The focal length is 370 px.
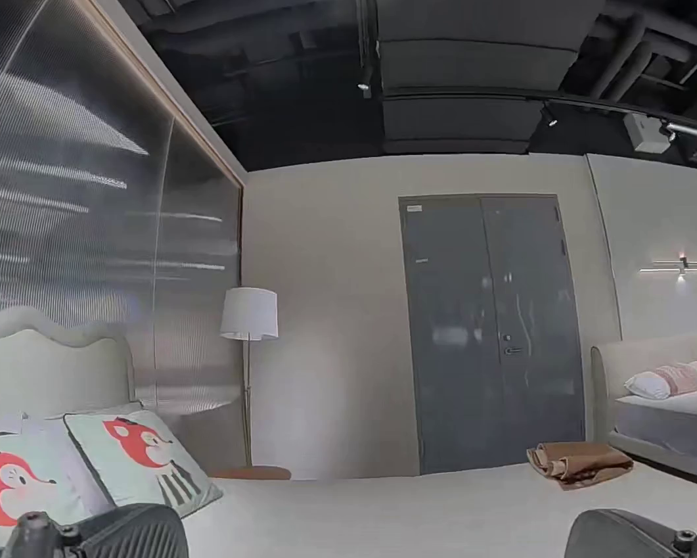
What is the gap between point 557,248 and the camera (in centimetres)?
296.8

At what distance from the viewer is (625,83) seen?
9.102 feet

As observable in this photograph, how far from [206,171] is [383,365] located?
80.43 inches

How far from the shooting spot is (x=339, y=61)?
3.245 metres

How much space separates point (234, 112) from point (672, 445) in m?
4.737

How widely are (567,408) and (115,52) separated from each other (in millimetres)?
4008

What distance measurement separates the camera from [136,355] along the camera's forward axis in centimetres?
164.3

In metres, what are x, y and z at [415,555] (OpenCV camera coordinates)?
(0.130, 0.566, 0.616)

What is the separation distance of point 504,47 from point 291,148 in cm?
211.6

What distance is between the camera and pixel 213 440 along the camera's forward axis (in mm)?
2244

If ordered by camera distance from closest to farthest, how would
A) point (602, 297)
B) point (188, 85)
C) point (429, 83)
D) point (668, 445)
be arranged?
point (668, 445)
point (429, 83)
point (602, 297)
point (188, 85)

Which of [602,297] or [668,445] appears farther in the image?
[602,297]

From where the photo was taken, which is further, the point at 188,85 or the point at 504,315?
the point at 188,85

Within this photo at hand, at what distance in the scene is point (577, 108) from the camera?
3313 mm

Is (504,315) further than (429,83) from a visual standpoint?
Yes

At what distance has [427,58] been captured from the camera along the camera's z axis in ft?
7.141

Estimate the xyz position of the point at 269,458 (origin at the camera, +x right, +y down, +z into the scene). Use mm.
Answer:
(-666, 1431, 2755)

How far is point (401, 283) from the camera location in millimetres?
3024

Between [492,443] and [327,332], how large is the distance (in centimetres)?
162.9

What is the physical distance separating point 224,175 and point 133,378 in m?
2.029

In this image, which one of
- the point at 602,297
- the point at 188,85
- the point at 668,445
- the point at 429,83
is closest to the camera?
the point at 668,445

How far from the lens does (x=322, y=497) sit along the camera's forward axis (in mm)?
1047

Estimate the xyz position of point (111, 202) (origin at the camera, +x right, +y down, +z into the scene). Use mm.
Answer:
(-1145, -405, 1579)
